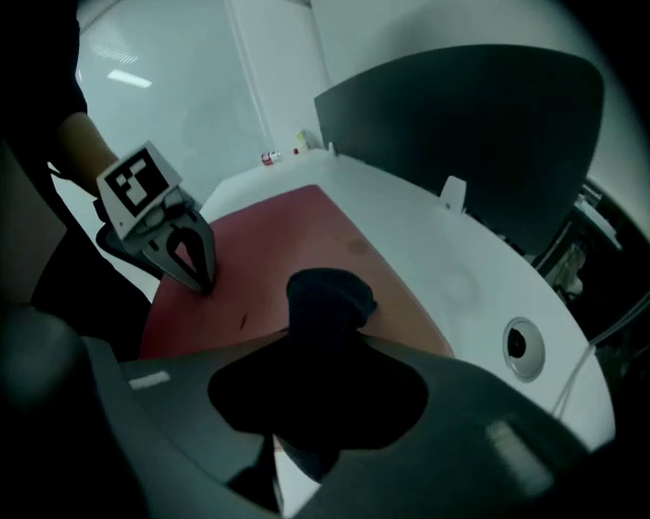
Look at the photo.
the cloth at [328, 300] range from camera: 9.8 cm.
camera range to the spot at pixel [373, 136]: 31.7 cm.
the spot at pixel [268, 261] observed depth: 21.1 cm.
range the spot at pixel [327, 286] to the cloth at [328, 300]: 0.9 cm.
